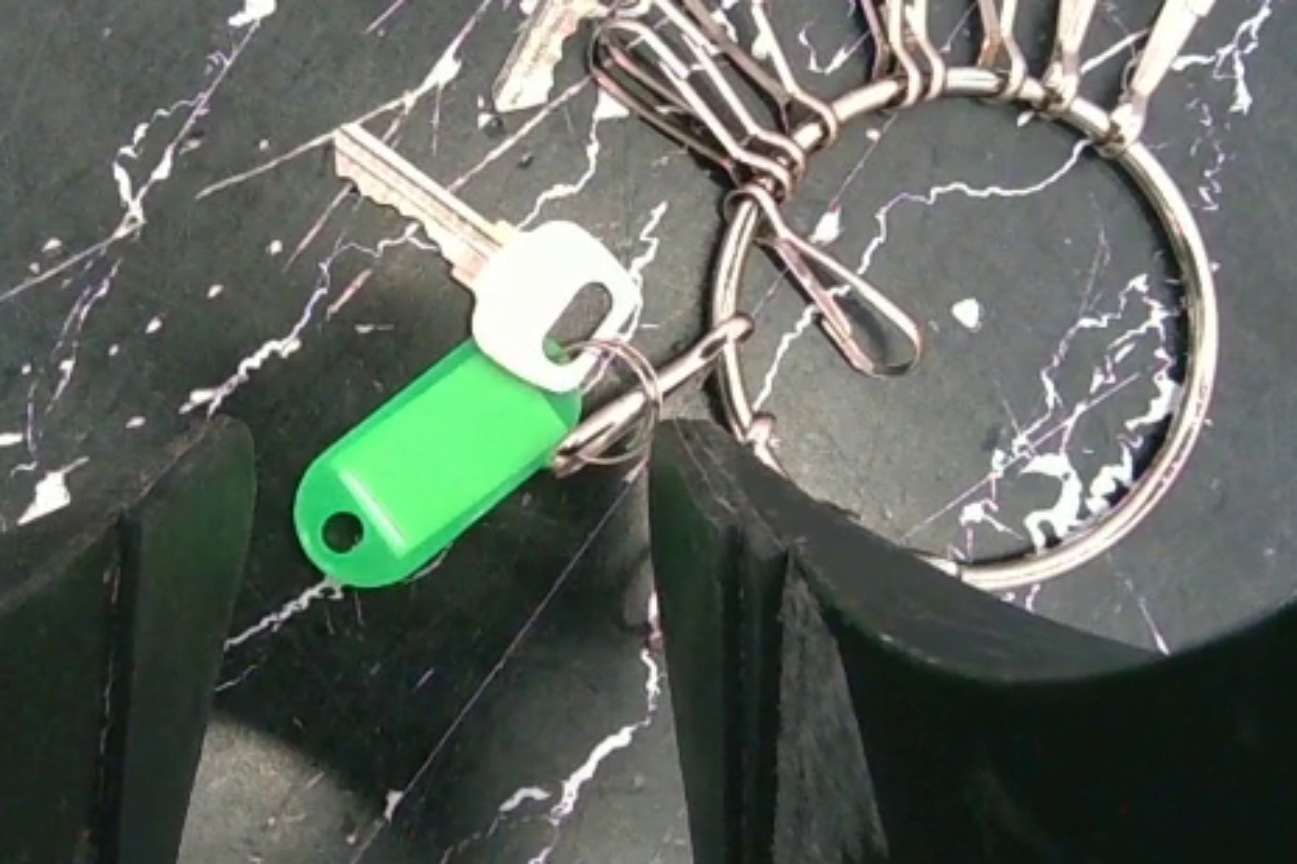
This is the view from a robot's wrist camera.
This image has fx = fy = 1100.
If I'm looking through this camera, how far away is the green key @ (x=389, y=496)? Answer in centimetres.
16.2

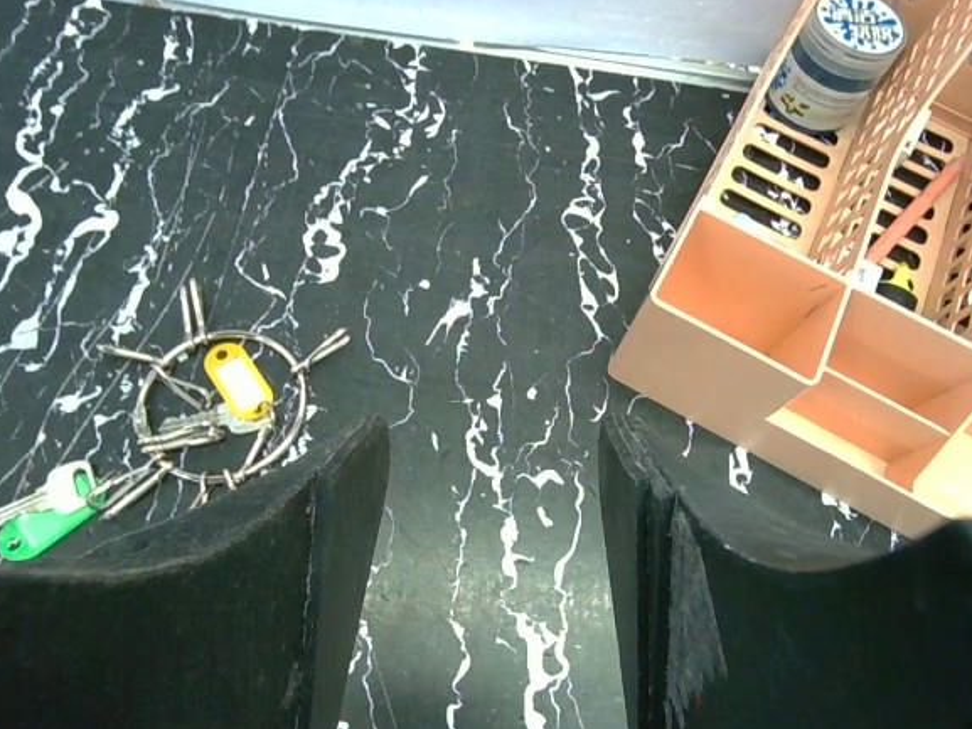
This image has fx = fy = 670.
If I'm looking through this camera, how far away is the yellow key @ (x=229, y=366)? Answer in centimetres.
34.7

